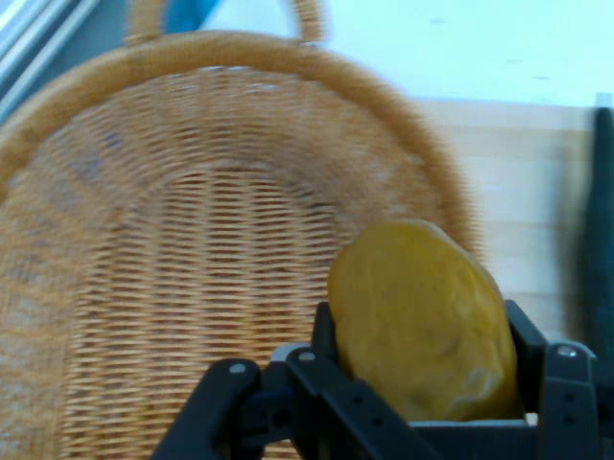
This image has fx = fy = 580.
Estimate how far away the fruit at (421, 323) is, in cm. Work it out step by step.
Actual span ≈ 4.4 cm
Edges: (336, 334), (505, 313)
Span in the image = sqrt((505 - 336)^2 + (334 - 313)^2) = 170 px
Distance from the camera = focal length * actual span / span in the image = 580 * 4.4 / 170 = 15.0 cm
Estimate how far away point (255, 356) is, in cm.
33.0
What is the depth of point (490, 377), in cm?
13.7
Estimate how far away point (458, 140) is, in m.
0.397
